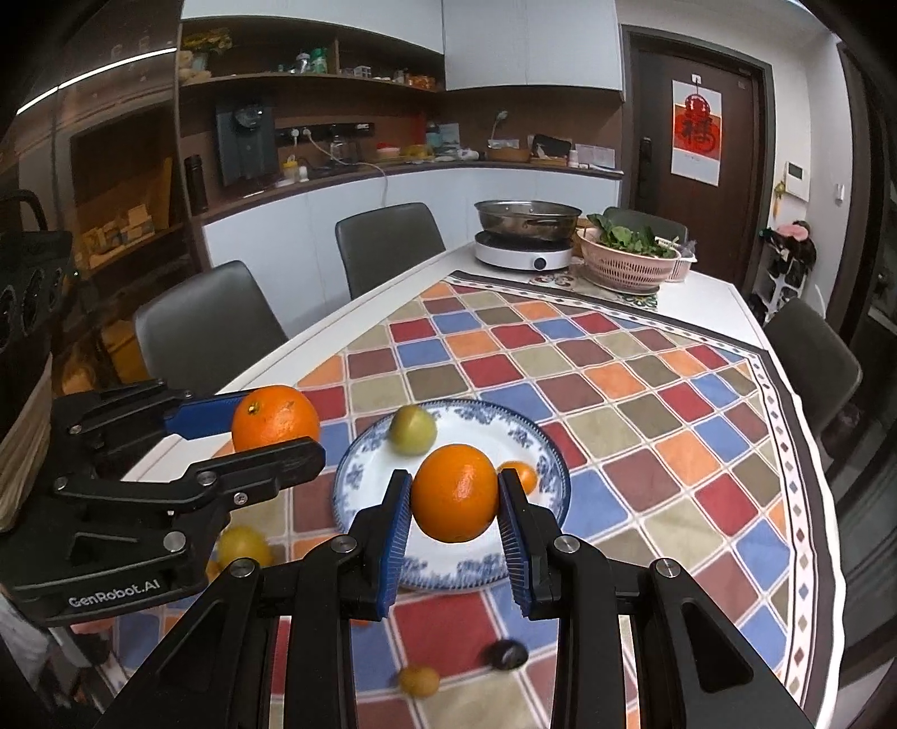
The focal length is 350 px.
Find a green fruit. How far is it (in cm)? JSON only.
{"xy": [412, 429], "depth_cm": 32.0}
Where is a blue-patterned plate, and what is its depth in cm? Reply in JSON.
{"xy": [499, 431], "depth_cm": 35.7}
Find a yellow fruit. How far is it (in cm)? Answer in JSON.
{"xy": [419, 682], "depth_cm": 15.8}
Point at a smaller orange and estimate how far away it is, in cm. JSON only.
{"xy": [275, 414], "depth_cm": 12.4}
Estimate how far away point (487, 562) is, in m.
0.241
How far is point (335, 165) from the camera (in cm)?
132.9
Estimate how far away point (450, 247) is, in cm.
181.3
